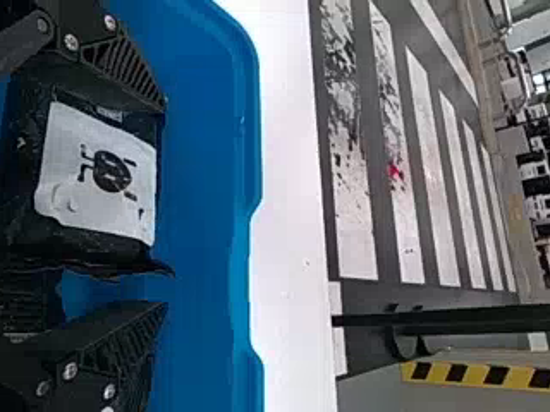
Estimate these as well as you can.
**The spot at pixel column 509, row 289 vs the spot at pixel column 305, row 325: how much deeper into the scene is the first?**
4.35m

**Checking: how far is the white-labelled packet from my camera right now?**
0.15m

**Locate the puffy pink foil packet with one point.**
not in frame

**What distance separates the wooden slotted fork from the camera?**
no wooden slotted fork in this image

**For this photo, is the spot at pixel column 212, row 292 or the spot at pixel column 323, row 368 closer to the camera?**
the spot at pixel column 212, row 292

